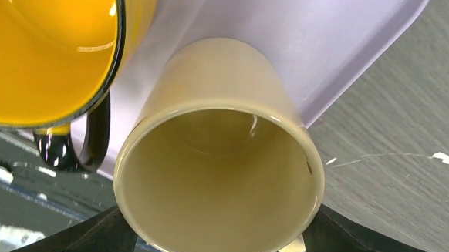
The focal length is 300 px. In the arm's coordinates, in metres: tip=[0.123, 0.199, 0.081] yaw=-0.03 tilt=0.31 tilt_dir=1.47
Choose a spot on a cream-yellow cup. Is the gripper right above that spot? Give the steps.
Cream-yellow cup: at (221, 189)
Going straight down, the gripper lands at: (218, 147)
Gap right in the image ≈ 0.001 m
Gap up in the image ≈ -0.007 m
Image right, in the arm's axes = (cos(yaw), sin(yaw)) = (cos(-0.03), sin(-0.03)) = (1.000, -0.030)
Image up, in the arm's axes = (-sin(yaw), cos(yaw)) = (0.030, 1.000)
Move = gap right × image right + gap up × image up = 0.001 × (1.000, -0.030) + (-0.007) × (0.030, 1.000) = (0.001, -0.007) m
Target = tip + move = (0.123, 0.199) + (0.001, -0.007) = (0.124, 0.192) m
Length of the move = √(0.001² + (-0.007)²) = 0.007 m
Lined up (within 0.02 m)? 0.007 < 0.02, so yes
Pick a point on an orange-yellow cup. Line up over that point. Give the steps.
Orange-yellow cup: at (51, 49)
Going straight down, the gripper lands at: (218, 147)
Gap right in the image ≈ -0.086 m
Gap up in the image ≈ 0.063 m
Image right, in the arm's axes = (cos(yaw), sin(yaw)) = (cos(-0.03), sin(-0.03)) = (1.000, -0.030)
Image up, in the arm's axes = (-sin(yaw), cos(yaw)) = (0.030, 1.000)
Move = gap right × image right + gap up × image up = -0.086 × (1.000, -0.030) + 0.063 × (0.030, 1.000) = (-0.084, 0.066) m
Target = tip + move = (0.123, 0.199) + (-0.084, 0.066) = (0.039, 0.265) m
Length of the move = √((-0.084)² + 0.066²) = 0.107 m
Lined up to begin with (within 0.02 m)? 0.107 ≥ 0.02, so no
